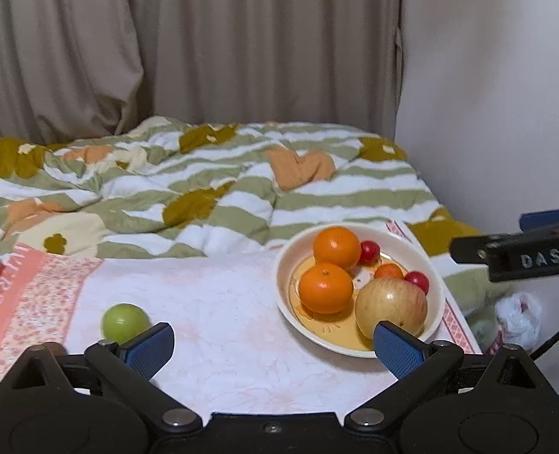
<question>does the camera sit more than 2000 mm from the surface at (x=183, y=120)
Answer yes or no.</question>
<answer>No</answer>
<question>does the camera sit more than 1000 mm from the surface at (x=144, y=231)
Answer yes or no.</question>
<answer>No</answer>
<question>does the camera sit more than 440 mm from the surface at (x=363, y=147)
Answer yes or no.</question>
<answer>Yes</answer>
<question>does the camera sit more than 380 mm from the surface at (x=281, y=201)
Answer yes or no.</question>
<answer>Yes</answer>
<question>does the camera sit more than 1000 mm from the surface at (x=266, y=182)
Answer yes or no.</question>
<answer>No</answer>
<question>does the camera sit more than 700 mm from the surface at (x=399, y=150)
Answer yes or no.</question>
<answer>Yes</answer>
